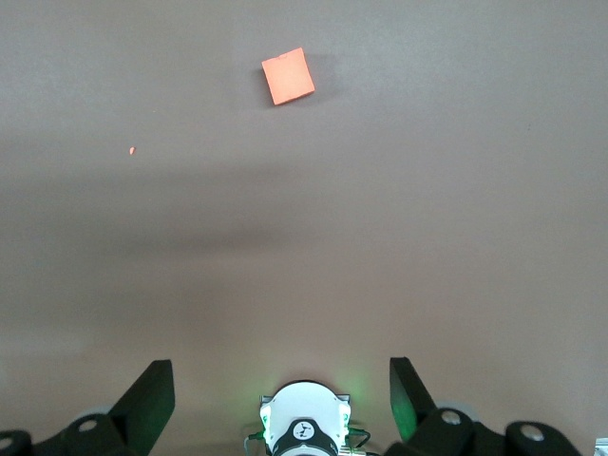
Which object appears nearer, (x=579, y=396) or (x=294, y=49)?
(x=294, y=49)

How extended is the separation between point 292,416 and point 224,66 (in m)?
0.627

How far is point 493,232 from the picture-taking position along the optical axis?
25.42 inches

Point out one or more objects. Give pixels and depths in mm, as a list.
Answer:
- orange block (288, 76): 531 mm
- tiny orange crumb (132, 149): 606 mm

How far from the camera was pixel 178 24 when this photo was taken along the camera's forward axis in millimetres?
546

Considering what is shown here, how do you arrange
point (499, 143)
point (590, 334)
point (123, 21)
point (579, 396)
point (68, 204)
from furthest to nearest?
point (579, 396) → point (590, 334) → point (68, 204) → point (499, 143) → point (123, 21)

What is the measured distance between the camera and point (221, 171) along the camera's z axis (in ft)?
2.021

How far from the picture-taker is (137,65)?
564mm

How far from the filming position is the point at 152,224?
2.121 feet

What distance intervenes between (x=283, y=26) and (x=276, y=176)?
22.7 cm

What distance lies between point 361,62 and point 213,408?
0.729 meters

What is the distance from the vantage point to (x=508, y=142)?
23.46 inches

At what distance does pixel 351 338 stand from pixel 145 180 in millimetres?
478

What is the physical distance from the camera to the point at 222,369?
74.5 centimetres

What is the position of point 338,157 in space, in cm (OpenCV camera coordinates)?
(5.3, -11.9, 60.7)

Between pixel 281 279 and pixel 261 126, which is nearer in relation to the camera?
pixel 261 126

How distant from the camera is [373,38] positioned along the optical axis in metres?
0.550

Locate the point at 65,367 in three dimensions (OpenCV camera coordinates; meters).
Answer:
(-0.495, 0.283, 0.747)
